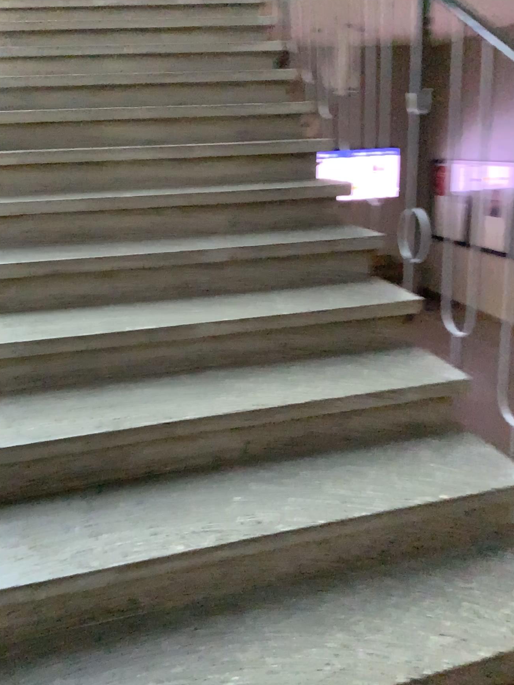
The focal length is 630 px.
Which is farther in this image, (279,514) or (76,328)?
(76,328)

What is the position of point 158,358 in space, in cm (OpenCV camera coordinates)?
(-29, 5, 184)

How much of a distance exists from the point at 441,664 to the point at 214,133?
2255 mm

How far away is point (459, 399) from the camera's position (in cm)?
187

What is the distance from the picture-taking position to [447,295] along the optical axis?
1882 millimetres

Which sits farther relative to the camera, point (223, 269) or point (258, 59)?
point (258, 59)

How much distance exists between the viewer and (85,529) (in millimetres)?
1396

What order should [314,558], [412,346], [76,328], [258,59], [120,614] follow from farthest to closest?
[258,59]
[412,346]
[76,328]
[314,558]
[120,614]

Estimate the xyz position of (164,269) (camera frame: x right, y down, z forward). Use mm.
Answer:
(-308, -243, 2079)

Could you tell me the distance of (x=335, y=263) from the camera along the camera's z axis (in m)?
2.19

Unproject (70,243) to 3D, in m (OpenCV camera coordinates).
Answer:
(-0.66, -0.35, 2.22)

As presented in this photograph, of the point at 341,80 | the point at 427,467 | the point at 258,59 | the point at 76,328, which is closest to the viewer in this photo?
the point at 427,467

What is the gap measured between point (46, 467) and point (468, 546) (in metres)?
1.05

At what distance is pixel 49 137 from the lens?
2.60 metres

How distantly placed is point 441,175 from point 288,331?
0.63m

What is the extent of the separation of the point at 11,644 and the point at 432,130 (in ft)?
5.36

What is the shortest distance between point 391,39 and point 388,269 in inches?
29.4

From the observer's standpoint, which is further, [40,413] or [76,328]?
[76,328]

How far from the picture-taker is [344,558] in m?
1.49

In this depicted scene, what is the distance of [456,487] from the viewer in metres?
1.51

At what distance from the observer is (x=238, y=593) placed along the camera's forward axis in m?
1.42

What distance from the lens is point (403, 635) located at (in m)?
1.28

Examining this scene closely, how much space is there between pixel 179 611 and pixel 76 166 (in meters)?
1.80
